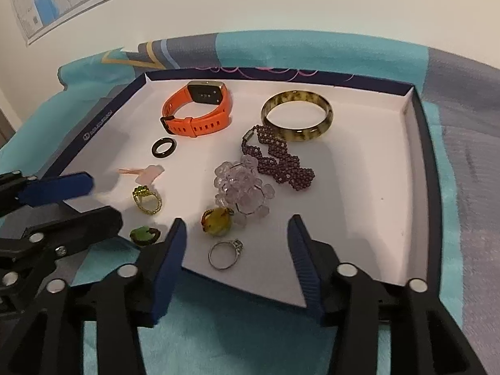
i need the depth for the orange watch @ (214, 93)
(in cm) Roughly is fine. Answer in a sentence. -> The estimated depth of the orange watch @ (214, 93) from the camera is 24 centimetres.
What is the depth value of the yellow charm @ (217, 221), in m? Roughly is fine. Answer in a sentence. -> In camera coordinates, the yellow charm @ (217, 221) has a depth of 0.15 metres.
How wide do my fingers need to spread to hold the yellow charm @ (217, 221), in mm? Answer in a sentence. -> The physical width of the yellow charm @ (217, 221) comes out to 19 millimetres.
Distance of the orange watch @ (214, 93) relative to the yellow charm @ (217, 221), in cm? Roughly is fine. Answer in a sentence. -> The actual distance between the yellow charm @ (217, 221) and the orange watch @ (214, 93) is close to 14 centimetres.
